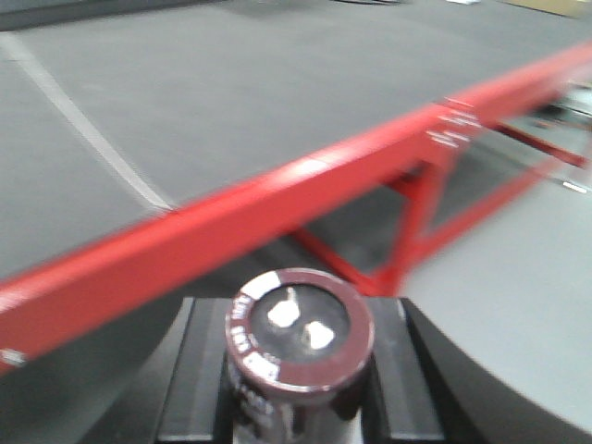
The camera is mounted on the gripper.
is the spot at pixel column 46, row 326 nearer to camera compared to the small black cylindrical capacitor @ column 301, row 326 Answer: No
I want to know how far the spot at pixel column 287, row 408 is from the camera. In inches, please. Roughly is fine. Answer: 3 inches
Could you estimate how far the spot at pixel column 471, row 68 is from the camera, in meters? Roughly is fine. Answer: 1.02 meters
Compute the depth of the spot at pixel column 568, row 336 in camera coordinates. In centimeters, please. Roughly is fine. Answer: 132 centimeters
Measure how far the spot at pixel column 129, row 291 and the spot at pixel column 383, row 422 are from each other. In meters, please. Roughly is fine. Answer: 0.51 meters
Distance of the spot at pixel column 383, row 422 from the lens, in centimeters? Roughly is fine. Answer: 8 centimeters
